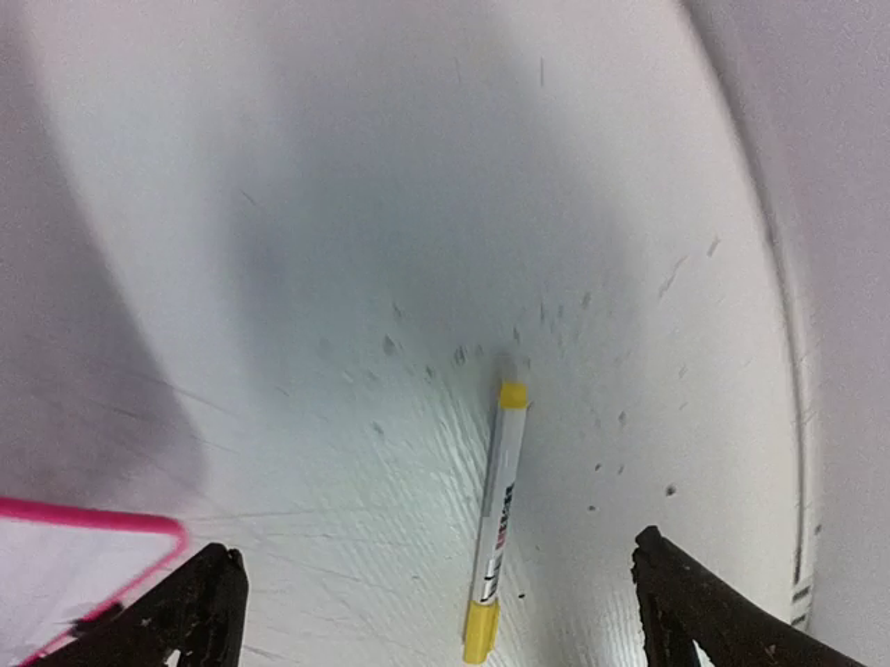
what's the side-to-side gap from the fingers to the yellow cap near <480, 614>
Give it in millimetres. right: 19 mm
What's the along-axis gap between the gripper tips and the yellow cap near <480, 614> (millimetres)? 57 mm
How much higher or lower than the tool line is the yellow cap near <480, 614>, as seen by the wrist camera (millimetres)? down: 117 mm
